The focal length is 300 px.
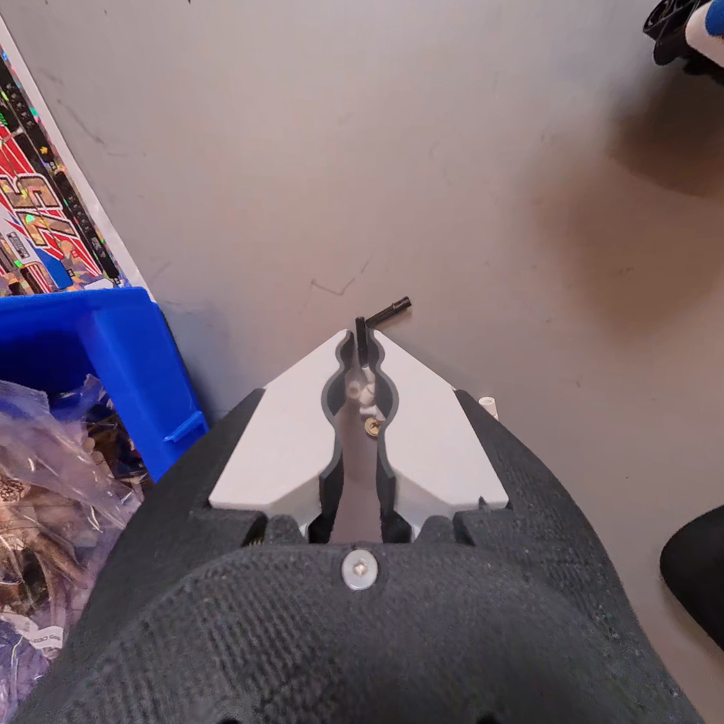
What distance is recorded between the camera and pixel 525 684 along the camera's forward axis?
0.039 metres

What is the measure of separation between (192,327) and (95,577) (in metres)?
0.127

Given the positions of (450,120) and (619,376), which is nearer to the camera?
(450,120)

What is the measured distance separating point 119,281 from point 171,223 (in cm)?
4.4

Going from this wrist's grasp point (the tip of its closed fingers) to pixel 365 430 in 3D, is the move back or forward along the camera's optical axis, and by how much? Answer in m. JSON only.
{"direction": "forward", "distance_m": 0.019}

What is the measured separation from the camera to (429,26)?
112mm

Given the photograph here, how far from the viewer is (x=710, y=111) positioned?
0.368ft

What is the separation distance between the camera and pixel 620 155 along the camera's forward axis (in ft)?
0.394

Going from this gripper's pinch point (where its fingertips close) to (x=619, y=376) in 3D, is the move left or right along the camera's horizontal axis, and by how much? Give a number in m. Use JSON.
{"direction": "right", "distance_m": 0.128}

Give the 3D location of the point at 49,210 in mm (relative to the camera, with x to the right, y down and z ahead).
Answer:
(-153, -74, 149)

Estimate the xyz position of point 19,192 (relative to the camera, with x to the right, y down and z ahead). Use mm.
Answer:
(-166, -82, 147)

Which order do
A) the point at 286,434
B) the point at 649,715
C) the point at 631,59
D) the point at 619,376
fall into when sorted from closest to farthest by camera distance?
the point at 649,715 → the point at 286,434 → the point at 631,59 → the point at 619,376

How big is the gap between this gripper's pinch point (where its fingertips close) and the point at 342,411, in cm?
5.0

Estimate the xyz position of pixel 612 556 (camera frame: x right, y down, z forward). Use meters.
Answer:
(0.158, 0.123, 0.191)

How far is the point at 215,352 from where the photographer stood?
168 mm

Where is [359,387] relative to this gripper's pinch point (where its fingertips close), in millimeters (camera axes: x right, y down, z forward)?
(-1, 28, 9)

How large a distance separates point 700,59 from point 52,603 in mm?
339

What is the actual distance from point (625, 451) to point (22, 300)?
26.3 cm

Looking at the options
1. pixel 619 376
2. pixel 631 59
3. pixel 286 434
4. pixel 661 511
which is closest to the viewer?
pixel 286 434

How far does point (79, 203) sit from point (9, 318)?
0.082 meters

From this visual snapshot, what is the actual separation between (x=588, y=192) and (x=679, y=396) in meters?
0.112

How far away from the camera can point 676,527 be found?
0.179m

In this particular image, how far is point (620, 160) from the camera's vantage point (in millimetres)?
120

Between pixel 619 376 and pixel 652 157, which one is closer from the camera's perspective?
pixel 652 157

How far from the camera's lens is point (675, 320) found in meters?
0.139

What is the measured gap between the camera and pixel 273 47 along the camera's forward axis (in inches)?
4.67

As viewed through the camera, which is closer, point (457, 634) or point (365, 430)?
point (457, 634)
